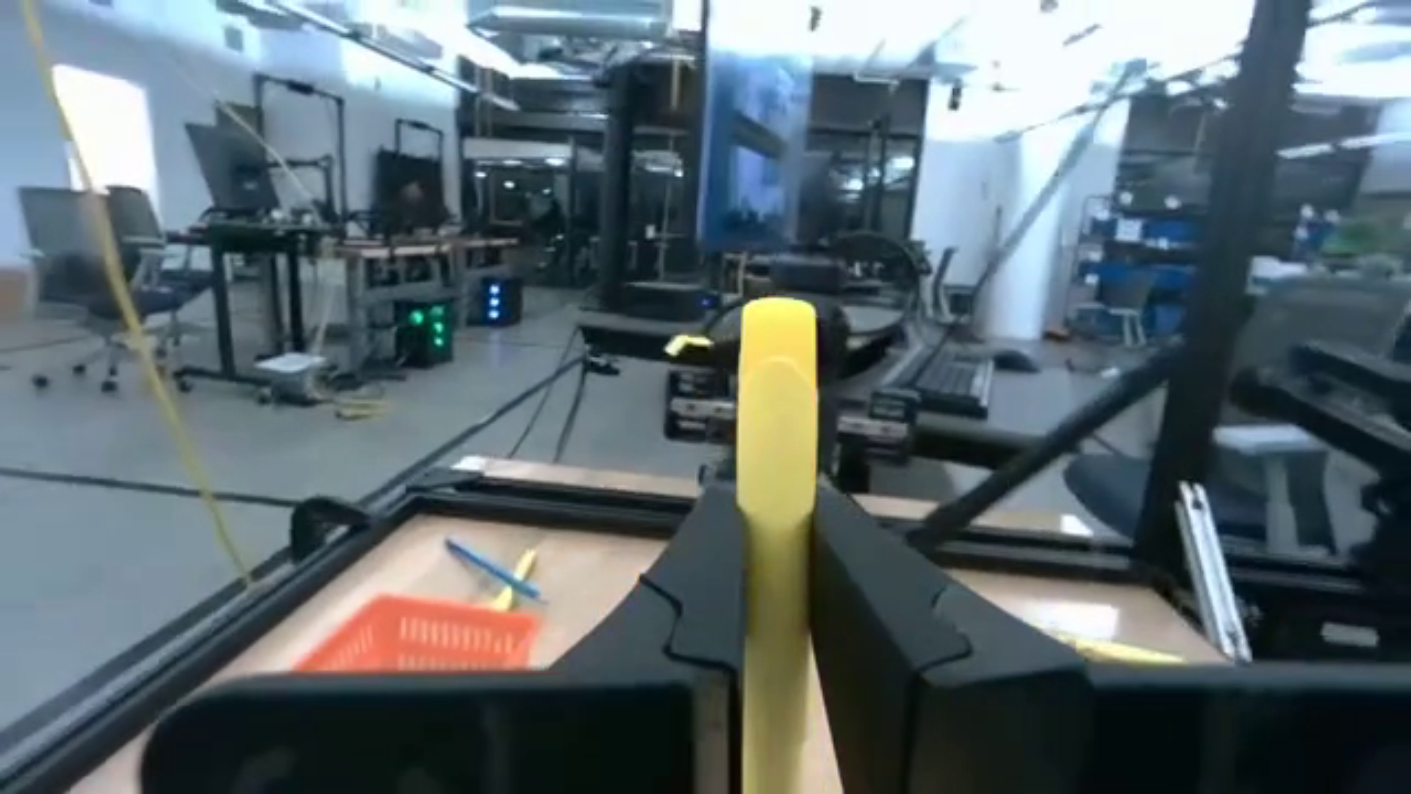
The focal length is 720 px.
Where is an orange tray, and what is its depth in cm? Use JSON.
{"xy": [408, 636], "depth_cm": 45.7}
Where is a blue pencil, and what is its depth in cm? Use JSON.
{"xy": [464, 552], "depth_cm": 63.6}
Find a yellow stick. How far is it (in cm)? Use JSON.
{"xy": [777, 431], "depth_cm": 10.2}
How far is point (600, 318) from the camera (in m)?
1.189
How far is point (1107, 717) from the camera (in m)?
0.038
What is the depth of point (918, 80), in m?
4.808
